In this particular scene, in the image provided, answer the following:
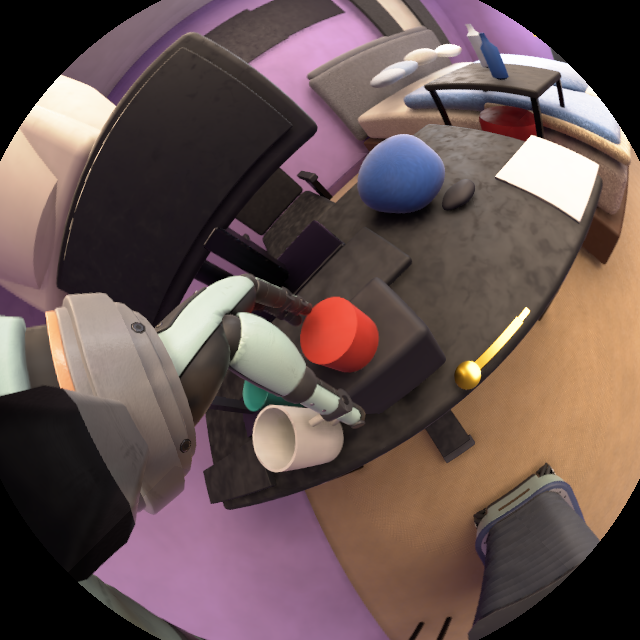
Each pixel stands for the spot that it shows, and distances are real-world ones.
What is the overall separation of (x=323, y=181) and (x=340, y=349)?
2.36 m

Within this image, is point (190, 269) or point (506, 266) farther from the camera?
point (190, 269)

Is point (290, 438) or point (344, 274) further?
point (344, 274)

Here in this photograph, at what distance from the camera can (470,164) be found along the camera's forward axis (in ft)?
1.04

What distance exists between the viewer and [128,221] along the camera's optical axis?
11.00 inches

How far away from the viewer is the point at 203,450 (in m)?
0.85

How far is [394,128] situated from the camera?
3.743 feet

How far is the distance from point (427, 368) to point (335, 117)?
2.46m

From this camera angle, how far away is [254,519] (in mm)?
717

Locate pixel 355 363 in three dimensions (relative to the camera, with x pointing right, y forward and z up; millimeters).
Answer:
(30, 179, -37)

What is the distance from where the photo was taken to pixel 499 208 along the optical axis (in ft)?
0.84

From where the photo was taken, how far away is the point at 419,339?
0.17 meters

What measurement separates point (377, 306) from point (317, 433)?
194 mm

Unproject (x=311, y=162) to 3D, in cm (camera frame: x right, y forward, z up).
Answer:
(-8.7, 179.0, 160.8)

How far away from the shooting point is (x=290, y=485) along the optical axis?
1.101 feet

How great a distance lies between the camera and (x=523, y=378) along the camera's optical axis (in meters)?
0.61

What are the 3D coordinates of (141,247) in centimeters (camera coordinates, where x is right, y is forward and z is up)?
(-37.9, 32.8, 15.4)

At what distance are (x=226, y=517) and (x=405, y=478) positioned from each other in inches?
34.61

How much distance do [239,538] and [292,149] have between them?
4.661ft

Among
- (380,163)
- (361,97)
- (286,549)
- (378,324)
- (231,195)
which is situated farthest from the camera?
(361,97)

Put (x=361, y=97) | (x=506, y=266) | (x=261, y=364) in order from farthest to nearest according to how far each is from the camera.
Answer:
(x=361, y=97)
(x=506, y=266)
(x=261, y=364)

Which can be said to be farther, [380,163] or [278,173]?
[278,173]

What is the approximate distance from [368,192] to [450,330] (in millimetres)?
307
